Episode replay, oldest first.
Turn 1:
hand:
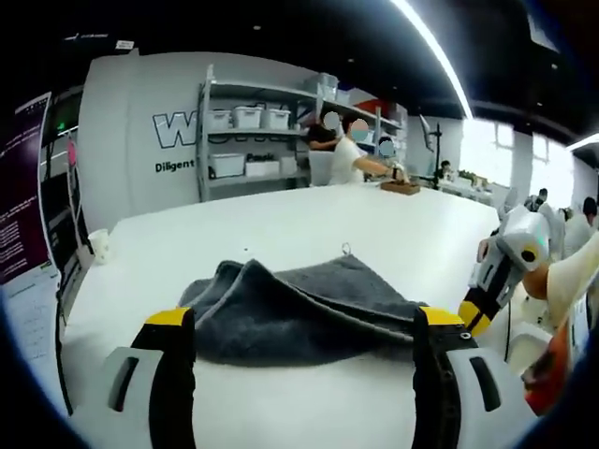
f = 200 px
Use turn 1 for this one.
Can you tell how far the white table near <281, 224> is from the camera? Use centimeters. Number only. 65.4
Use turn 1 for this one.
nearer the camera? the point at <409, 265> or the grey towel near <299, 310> grey towel near <299, 310>
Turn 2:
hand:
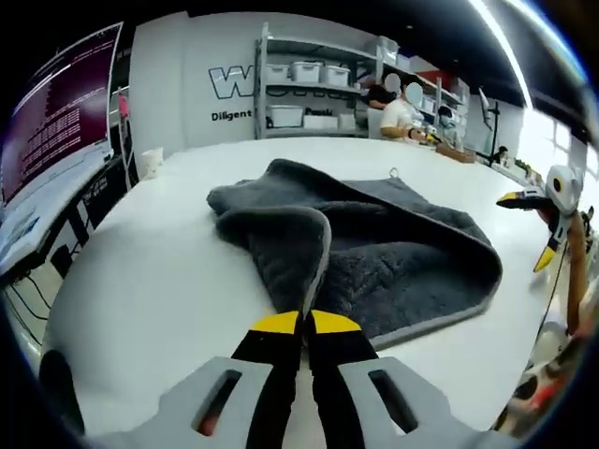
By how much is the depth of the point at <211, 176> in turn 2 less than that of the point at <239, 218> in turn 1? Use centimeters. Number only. 27.1
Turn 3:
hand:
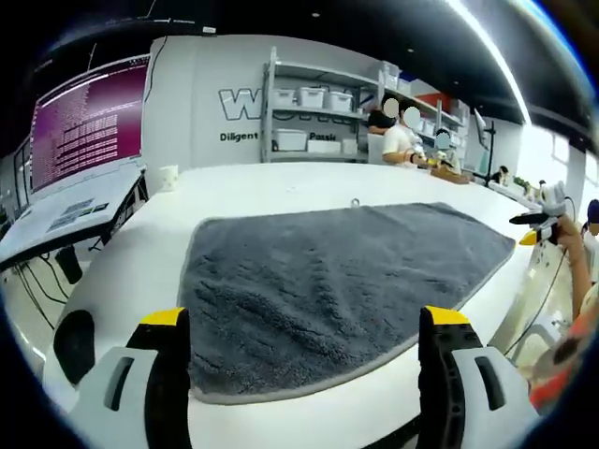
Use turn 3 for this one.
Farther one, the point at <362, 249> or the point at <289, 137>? point at <289, 137>
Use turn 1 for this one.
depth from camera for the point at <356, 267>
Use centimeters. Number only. 39.7
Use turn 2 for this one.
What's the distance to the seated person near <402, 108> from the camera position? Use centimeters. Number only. 127.1
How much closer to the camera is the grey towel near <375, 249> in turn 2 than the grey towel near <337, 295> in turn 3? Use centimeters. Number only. 3.6
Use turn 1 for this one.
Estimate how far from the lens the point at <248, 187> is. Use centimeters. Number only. 267.0
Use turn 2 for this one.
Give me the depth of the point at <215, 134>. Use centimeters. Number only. 220.0
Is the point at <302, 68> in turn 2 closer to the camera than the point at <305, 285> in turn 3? Nope
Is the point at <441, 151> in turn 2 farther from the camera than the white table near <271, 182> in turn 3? Yep
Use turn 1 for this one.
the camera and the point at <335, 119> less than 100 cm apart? Nope
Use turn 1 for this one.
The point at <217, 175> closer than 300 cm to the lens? Yep
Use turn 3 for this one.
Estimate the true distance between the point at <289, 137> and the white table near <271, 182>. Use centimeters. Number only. 187.8
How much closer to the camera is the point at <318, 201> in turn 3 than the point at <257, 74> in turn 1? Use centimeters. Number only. 177.9
